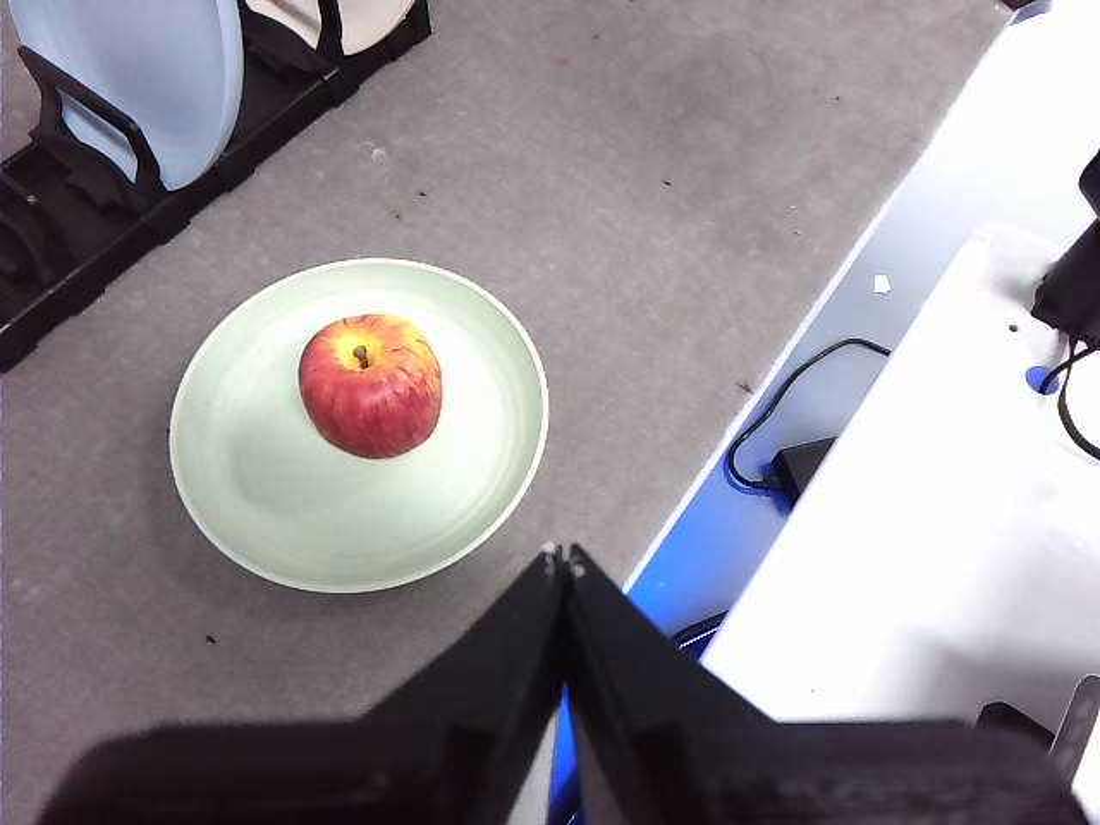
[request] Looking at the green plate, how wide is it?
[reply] approximately 7.9 in
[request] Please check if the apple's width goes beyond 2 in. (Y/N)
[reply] Y
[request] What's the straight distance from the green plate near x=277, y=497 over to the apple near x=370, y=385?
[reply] approximately 3.5 in
